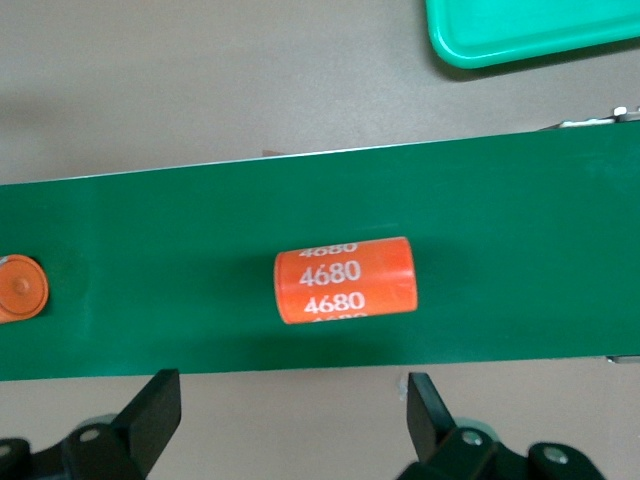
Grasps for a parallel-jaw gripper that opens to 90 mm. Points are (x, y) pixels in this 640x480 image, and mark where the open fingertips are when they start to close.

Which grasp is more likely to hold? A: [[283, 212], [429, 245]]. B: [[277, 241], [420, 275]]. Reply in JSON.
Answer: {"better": "B", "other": "slips"}

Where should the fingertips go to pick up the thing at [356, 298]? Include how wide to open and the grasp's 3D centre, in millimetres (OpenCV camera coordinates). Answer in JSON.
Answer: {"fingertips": [[337, 223], [352, 322]], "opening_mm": 63, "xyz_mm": [14, 20, 239]}

